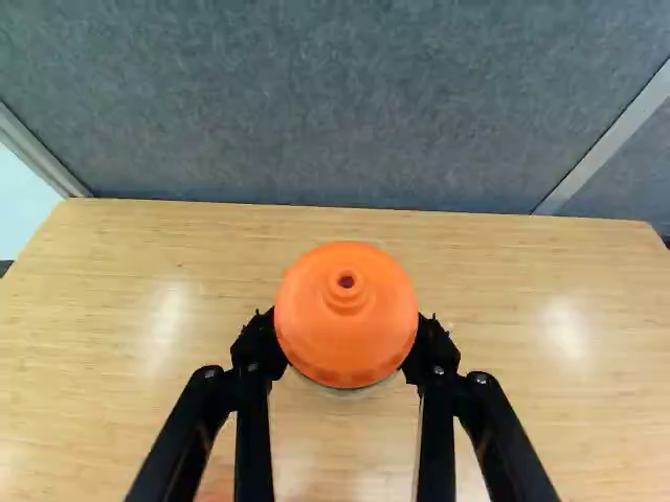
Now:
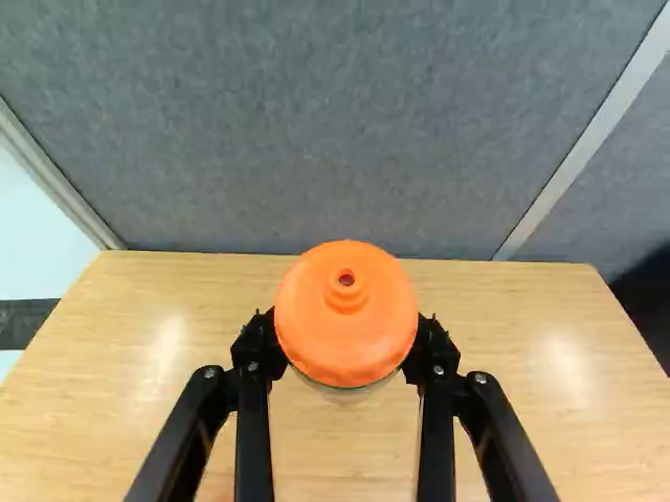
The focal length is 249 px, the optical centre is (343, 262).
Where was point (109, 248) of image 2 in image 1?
[71, 195]
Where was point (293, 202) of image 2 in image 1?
[292, 132]
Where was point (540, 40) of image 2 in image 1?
out of view
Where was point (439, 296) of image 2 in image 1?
[466, 256]
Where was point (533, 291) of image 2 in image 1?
[579, 252]
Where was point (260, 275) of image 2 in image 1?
[253, 229]
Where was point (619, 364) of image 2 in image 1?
out of view
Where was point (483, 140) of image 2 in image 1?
[558, 39]
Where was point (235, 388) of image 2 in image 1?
on the gripper
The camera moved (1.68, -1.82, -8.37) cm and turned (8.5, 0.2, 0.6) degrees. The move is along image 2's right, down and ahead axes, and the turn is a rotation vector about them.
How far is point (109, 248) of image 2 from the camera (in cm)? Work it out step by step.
Same point in image 1: (71, 195)
Lens distortion: too large to triangulate
Depth ≈ 53.4 cm
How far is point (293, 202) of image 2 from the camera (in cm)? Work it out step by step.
Same point in image 1: (292, 132)
Lens distortion: small
Corrected for the turn = (292, 132) rotated by (-8.5, -0.2, -0.6) degrees = (293, 176)
Disparity in y = 176 − 202 = -26 px
Pixels from centre = 176 − 262 = -86 px
Depth = (focal length × move down − pixels from centre × move ahead) ÷ disparity = (249 × (-1.82) − (-86) × (-8.37)) ÷ (-26) = (-453.18 − 719.82) ÷ (-26) = -1173 ÷ (-26) = 45.1 cm
